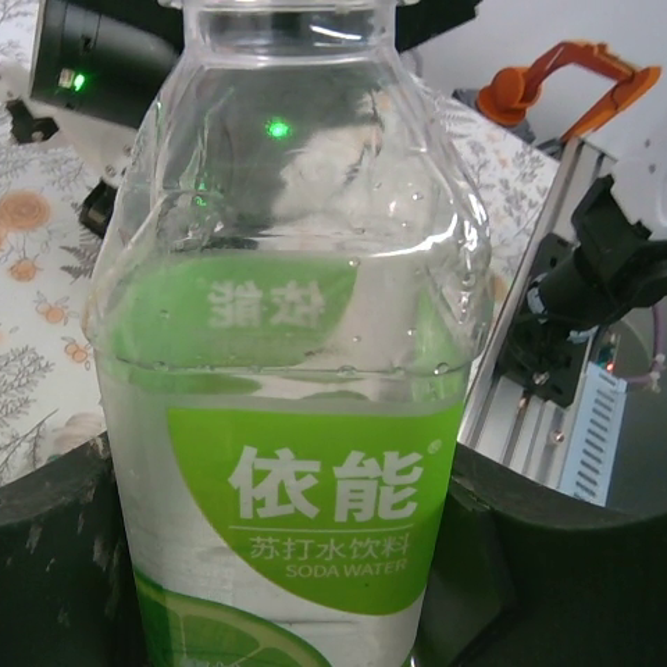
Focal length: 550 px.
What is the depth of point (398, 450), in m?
0.07
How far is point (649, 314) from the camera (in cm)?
55.6
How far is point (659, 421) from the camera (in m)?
0.48
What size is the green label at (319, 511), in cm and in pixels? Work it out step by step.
Physical size ≈ 3.5 cm
Edges: (203, 513), (441, 509)
Apparent size = √((441 − 203)² + (513 − 509)²) = 238 px
